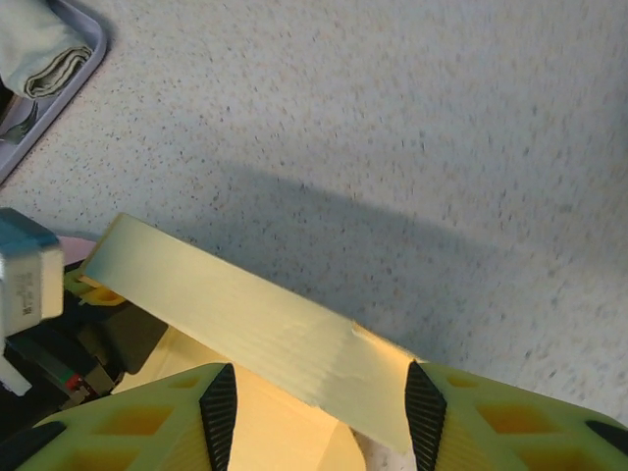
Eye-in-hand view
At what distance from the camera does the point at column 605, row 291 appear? approximately 22.9 centimeters
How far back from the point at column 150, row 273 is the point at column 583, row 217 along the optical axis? approximately 4.5 centimeters
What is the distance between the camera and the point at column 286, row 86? approximately 33.0 centimeters
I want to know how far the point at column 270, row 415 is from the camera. approximately 26.0 centimeters
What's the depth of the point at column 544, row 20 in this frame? approximately 28.4 centimeters
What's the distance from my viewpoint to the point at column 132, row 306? approximately 20.9 centimeters
